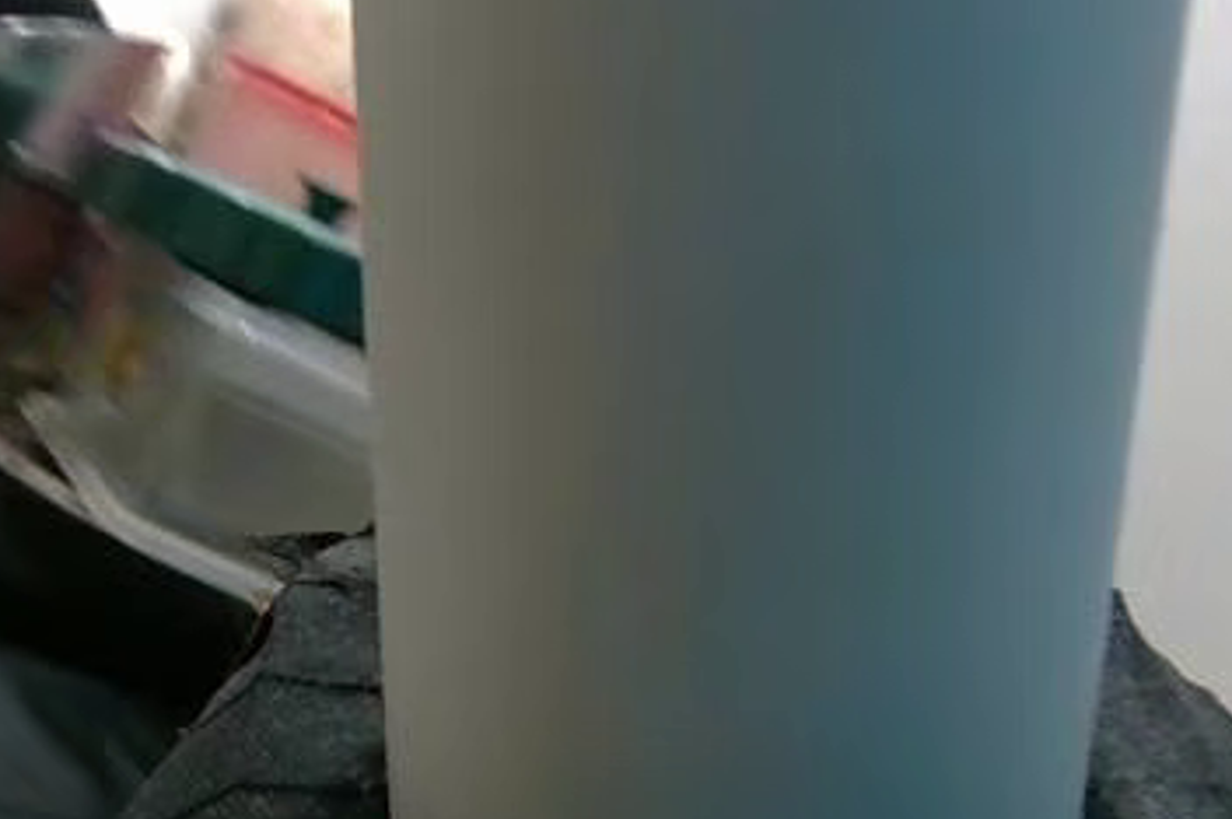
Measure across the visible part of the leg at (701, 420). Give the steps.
Real size ~ 3.1 cm
Opposite edges: (379, 420), (1132, 420)
Size in the image = 1132 - 379 = 753 px
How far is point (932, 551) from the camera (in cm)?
5.4
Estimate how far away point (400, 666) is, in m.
0.061
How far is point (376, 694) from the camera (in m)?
0.071
